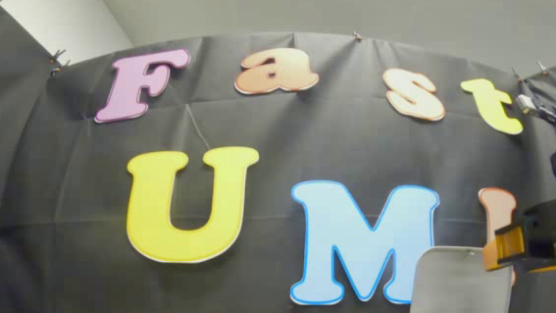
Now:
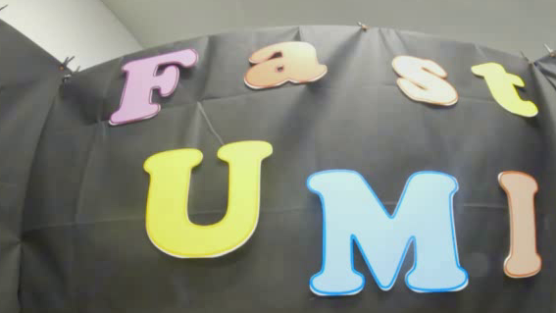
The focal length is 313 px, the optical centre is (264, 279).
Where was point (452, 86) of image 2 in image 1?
[440, 101]
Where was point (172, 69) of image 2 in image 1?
[162, 68]
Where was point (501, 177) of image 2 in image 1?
[482, 193]
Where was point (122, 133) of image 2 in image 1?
[107, 132]
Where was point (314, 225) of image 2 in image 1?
[296, 234]
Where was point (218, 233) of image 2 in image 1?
[200, 238]
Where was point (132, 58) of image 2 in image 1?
[124, 55]
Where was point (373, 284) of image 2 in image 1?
[352, 294]
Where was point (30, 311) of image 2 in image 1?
[4, 310]
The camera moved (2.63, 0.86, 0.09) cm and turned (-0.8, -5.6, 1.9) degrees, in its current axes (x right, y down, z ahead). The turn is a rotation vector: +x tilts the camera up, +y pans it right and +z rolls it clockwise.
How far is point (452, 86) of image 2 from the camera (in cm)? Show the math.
Match in image 1: (440, 101)
Lens distortion: too large to triangulate
Depth ≈ 67.7 cm
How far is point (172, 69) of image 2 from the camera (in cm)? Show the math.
Match in image 1: (162, 68)
Lens distortion: too large to triangulate
Depth ≈ 83.1 cm
